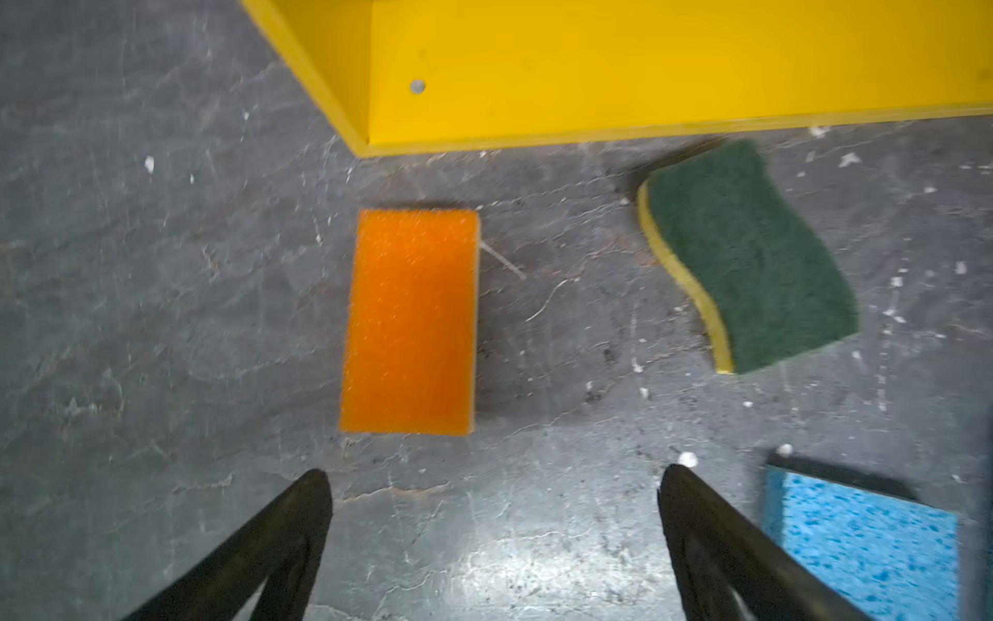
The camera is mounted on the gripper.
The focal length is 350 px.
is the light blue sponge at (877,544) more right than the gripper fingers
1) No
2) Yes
2) Yes
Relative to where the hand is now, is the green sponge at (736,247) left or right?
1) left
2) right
2) right
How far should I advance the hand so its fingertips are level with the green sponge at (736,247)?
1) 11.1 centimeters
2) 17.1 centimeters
1) 11.1 centimeters
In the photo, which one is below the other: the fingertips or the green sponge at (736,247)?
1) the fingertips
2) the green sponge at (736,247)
1) the fingertips
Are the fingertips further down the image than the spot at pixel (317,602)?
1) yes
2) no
2) no
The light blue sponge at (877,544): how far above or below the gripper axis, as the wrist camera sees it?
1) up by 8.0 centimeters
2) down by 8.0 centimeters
2) down by 8.0 centimeters
